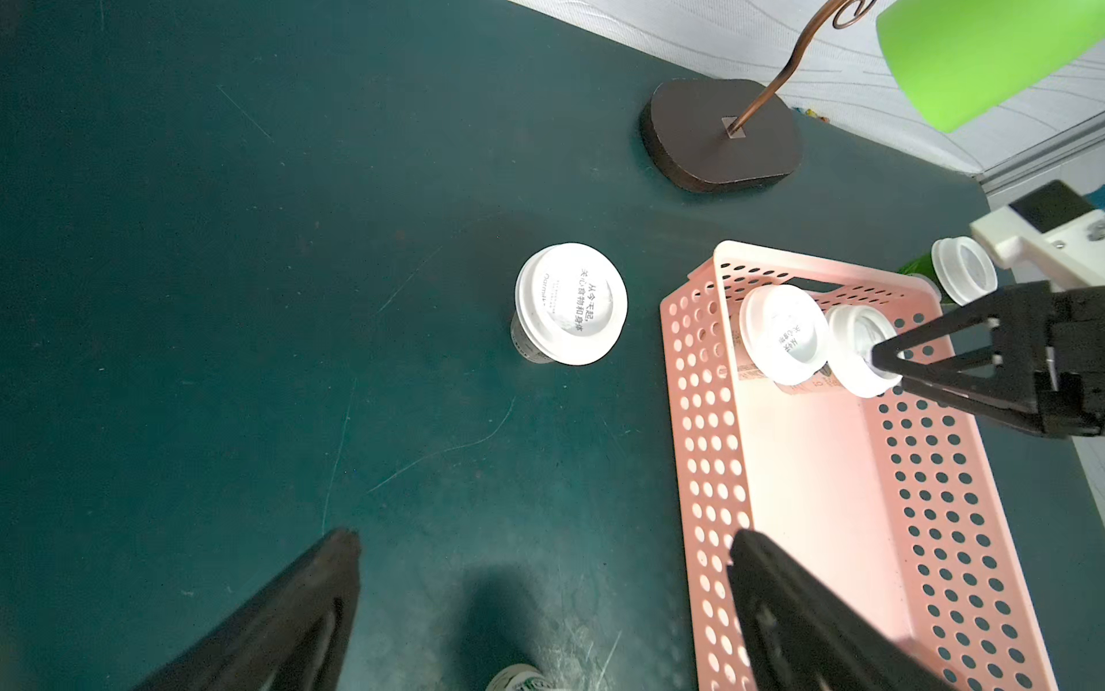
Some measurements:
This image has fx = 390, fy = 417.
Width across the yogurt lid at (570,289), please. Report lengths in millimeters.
About 71 millimeters
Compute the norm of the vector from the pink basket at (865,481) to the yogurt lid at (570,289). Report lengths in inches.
About 13.9 inches
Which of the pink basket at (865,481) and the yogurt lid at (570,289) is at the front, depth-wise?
The yogurt lid
